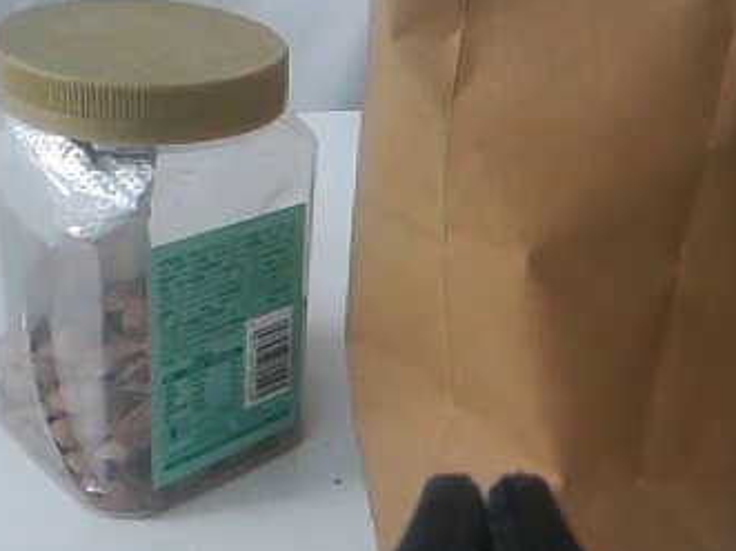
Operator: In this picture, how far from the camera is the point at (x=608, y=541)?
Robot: 13.5 in
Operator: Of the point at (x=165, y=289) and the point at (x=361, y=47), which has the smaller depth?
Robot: The point at (x=165, y=289)
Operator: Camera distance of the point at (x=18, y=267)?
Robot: 14.9 in
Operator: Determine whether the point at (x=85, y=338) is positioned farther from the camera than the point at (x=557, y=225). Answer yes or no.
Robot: Yes
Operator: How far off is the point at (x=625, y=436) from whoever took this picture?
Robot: 12.7 in
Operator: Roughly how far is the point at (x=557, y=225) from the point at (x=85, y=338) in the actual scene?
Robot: 6.5 in
